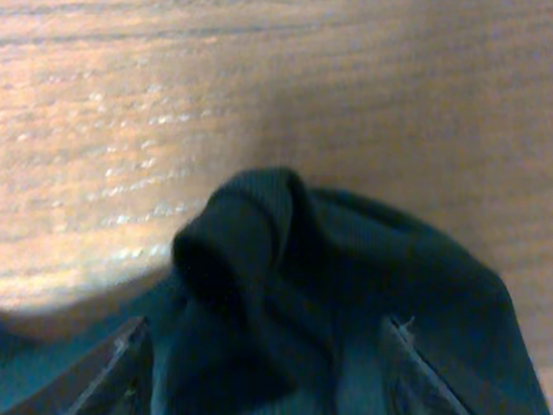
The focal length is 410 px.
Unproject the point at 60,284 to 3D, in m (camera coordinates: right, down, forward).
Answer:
(-0.069, 0.025, 0.127)

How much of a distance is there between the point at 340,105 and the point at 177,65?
52 millimetres

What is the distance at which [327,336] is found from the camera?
0.394 feet

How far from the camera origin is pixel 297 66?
12.2cm

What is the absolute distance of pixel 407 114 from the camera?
12.1 cm

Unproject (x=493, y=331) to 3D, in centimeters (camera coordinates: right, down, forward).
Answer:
(6.0, 3.5, 11.5)

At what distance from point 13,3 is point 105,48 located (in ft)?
0.118

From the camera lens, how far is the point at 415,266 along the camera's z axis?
0.376 ft

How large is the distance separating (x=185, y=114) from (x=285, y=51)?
0.118 ft

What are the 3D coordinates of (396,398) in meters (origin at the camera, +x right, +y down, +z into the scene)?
(0.024, 0.038, 0.082)

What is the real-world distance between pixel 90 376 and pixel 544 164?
127mm

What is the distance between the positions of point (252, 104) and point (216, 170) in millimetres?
23

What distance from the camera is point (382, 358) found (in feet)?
0.304

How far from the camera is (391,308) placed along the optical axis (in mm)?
117

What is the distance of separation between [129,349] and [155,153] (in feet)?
0.211

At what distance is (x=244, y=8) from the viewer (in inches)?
4.85

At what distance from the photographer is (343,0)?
121 mm

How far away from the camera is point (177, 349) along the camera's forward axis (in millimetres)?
118
